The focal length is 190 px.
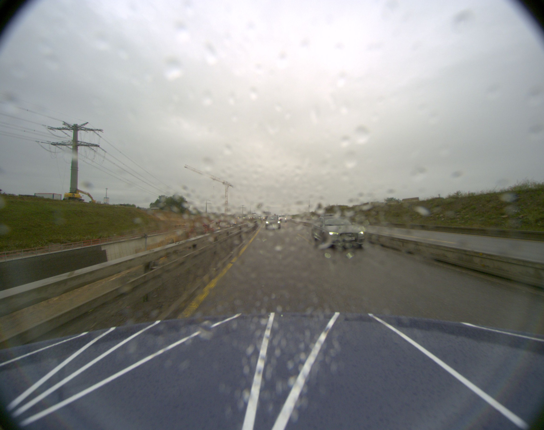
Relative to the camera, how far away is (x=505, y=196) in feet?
61.9

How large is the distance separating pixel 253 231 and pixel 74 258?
4128 cm

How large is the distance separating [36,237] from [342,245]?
5443 cm

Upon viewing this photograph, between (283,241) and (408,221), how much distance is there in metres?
23.9

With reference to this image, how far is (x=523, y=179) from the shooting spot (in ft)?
59.5

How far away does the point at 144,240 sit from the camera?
2278 inches

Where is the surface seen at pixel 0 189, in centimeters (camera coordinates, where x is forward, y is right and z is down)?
(4320, -6156, -627)

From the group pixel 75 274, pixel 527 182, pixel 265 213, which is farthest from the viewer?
pixel 265 213

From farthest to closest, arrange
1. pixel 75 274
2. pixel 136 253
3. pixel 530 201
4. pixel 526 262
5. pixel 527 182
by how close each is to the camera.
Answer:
pixel 136 253 > pixel 75 274 > pixel 527 182 > pixel 530 201 > pixel 526 262

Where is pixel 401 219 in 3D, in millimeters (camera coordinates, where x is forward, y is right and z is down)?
(28155, 18979, 304)

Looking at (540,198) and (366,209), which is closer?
(540,198)

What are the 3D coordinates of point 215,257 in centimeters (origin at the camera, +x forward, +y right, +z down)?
(727, -218, 153)

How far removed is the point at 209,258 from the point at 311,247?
218 inches

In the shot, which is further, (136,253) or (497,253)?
(136,253)

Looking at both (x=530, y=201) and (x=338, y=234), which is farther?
(x=530, y=201)

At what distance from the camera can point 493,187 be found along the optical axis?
2137 centimetres

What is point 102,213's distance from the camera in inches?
2254

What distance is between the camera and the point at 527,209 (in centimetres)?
1601

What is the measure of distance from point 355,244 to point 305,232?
357 inches

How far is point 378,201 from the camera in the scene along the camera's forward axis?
4851 centimetres

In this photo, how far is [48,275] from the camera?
3250cm

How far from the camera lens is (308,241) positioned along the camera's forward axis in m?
11.7

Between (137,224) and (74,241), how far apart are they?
2514 cm
